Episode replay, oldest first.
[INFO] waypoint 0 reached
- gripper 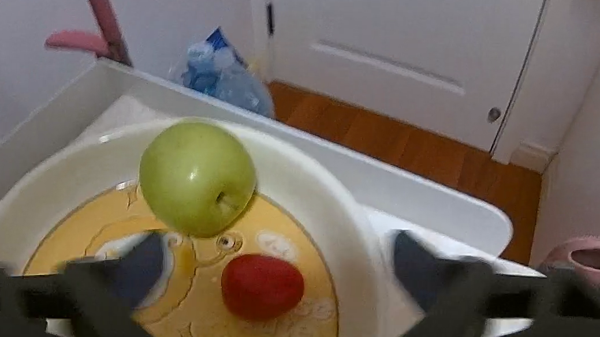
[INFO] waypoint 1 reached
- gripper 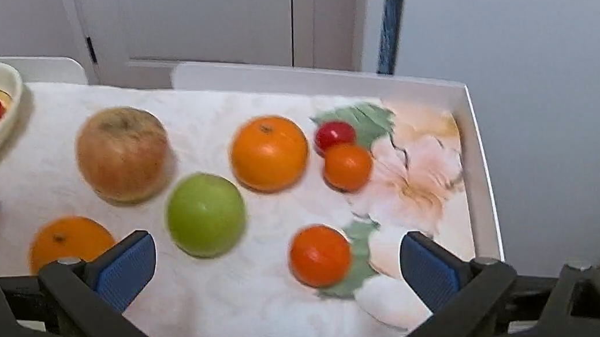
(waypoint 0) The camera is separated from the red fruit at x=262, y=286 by 176 mm.
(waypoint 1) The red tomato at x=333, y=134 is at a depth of 341 mm.
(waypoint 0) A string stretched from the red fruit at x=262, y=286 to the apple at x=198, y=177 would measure 56 mm.
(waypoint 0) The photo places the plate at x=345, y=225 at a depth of 193 mm.
